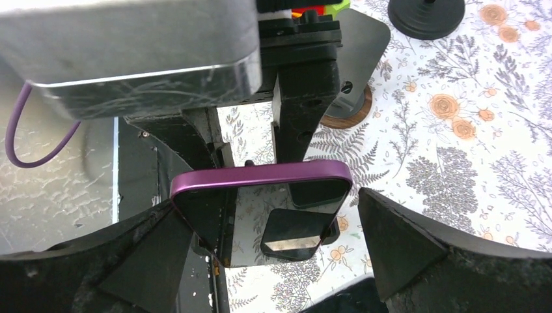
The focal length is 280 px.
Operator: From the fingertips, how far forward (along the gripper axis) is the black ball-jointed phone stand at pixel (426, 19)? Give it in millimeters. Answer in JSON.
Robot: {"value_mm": 350}
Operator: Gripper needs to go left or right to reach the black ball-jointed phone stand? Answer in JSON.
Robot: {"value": "right"}
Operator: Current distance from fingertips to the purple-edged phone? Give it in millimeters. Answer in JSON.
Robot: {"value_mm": 19}
